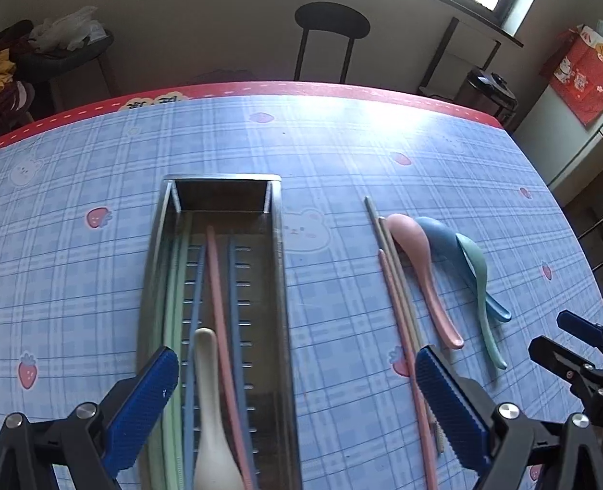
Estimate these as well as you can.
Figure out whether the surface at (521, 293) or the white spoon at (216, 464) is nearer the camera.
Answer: The white spoon at (216, 464)
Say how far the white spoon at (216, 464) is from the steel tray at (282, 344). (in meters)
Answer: About 0.094 meters
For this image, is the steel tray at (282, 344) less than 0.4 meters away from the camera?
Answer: Yes
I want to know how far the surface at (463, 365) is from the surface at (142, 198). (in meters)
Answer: About 0.341 meters
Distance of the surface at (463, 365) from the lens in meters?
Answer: About 0.226 meters
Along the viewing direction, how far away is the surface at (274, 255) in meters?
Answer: About 0.204 meters
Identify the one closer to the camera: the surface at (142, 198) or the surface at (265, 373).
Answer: The surface at (265, 373)
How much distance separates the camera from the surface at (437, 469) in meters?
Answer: About 0.173 meters
